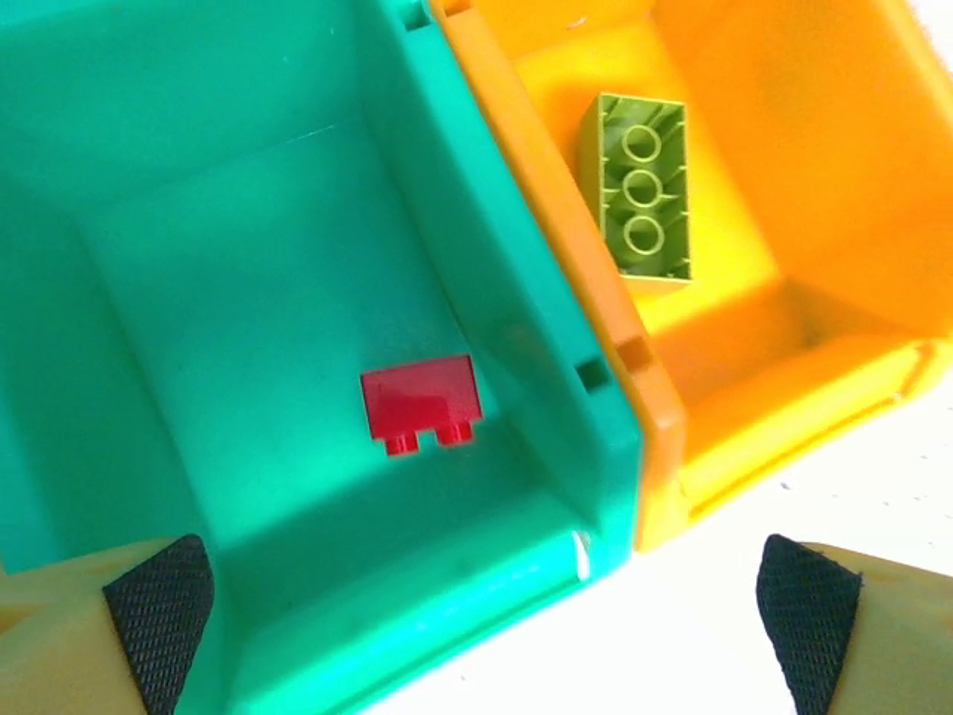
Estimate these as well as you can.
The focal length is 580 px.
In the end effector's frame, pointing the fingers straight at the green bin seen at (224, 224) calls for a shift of 8.8 cm left and 2.5 cm up.
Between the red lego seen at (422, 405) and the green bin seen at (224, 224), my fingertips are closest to the red lego.
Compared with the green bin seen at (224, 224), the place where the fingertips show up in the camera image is lower.
